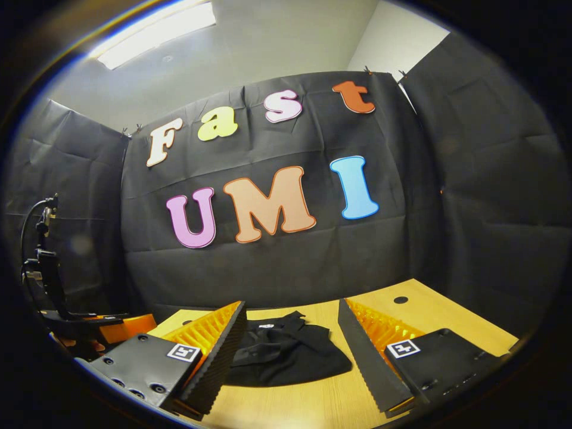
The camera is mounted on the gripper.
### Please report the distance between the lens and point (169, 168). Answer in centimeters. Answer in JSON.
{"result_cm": 90.2}

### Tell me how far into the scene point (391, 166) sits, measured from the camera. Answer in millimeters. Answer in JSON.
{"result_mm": 840}

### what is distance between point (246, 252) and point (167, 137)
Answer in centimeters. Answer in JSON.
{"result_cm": 86.1}

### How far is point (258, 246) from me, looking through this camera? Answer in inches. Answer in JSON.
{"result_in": 32.8}

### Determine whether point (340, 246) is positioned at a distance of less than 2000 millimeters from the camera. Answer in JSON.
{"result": true}

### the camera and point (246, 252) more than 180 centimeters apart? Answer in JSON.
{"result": false}

